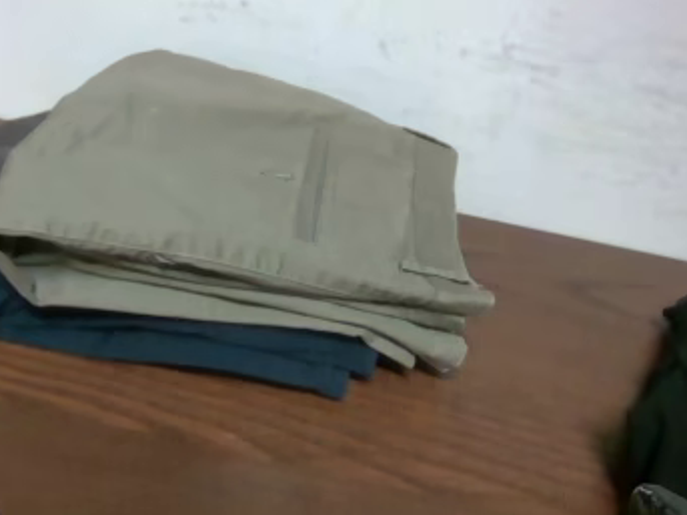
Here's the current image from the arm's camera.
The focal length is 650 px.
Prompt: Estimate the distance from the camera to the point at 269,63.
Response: 558mm

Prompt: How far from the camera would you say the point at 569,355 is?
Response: 443mm

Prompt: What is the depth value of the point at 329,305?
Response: 365mm

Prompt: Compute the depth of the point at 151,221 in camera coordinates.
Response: 349mm

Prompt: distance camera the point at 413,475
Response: 322mm

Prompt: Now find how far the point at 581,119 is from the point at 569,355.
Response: 221mm

